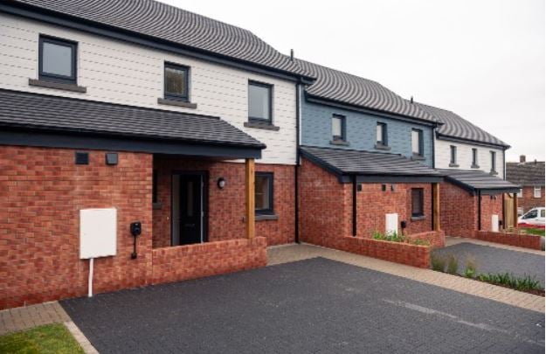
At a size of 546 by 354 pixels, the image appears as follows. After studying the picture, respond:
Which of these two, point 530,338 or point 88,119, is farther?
point 88,119

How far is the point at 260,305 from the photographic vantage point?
710cm

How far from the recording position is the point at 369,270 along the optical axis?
10062 millimetres

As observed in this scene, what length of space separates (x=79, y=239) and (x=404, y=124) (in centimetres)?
1593

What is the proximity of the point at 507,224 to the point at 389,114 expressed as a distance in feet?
34.5

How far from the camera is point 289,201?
13766mm

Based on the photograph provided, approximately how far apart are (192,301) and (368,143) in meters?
11.9

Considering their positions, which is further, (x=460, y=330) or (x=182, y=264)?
(x=182, y=264)

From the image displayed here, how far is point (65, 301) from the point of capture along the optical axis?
715 cm

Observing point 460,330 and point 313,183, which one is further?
point 313,183

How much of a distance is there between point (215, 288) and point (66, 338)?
326 cm

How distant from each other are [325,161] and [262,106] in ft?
9.62

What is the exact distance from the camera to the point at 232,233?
12.0m

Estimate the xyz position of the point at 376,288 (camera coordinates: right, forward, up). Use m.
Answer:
(2.31, 8.40, -2.49)

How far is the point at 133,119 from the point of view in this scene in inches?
358

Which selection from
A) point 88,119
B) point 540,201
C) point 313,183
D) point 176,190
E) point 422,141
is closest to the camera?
point 88,119

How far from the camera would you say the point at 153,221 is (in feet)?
34.5

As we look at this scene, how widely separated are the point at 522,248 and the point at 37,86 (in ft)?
60.0

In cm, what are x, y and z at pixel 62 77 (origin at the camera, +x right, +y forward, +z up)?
(-516, 925, 244)

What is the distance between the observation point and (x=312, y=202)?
1362 cm

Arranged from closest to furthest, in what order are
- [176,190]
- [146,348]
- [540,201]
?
[146,348], [176,190], [540,201]

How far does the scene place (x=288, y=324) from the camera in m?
6.16

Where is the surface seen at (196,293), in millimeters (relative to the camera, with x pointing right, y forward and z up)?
(-1579, 7758, -2386)
